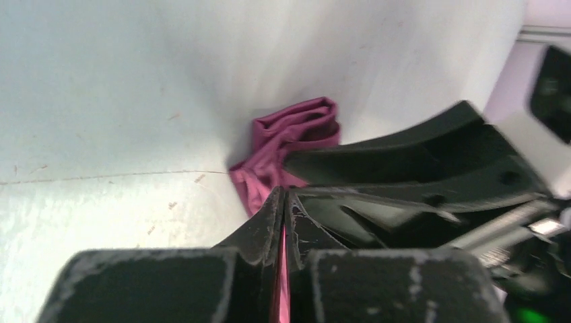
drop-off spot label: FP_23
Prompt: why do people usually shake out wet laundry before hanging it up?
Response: Shaking it out loosens creases so it dries smoother and a bit faster.

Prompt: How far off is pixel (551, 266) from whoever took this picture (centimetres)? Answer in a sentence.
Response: The camera is 18.3 cm from pixel (551, 266).

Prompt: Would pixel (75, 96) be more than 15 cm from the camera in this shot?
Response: No

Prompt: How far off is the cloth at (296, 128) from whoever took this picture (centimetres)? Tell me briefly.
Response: Approximately 17.6 cm.

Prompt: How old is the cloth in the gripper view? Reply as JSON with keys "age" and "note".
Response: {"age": null, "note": "can't tell the cloth's age from a photo"}

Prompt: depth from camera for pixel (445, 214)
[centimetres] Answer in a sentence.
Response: It's 14.4 cm away.

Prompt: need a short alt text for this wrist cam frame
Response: A black robot gripper reaches over a crumpled piece of fabric on a pale surface.

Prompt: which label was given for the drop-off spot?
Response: The drop-off spot label is FP_23.

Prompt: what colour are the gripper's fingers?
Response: The gripper's fingers are black.

